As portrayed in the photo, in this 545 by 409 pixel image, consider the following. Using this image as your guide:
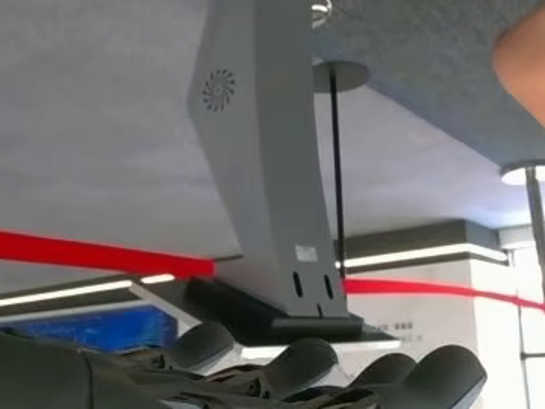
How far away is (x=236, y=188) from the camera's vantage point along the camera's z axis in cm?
132.6

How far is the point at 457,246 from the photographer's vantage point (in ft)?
18.853

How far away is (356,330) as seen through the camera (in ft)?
4.429

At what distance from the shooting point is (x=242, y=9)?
1403 mm

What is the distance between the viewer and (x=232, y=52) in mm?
1402

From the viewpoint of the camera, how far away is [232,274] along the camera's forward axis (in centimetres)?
129.2

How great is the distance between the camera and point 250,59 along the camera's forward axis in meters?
1.364
